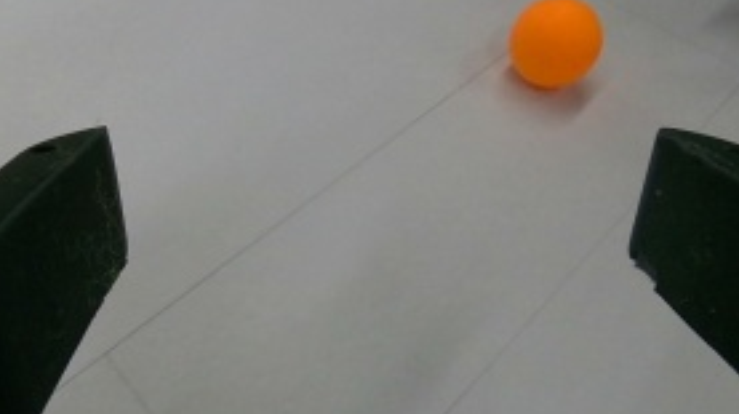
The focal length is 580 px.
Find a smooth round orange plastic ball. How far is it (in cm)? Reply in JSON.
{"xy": [556, 33], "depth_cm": 24.7}
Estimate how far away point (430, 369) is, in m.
0.193
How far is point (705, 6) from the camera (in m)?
0.317
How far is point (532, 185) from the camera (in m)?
0.241
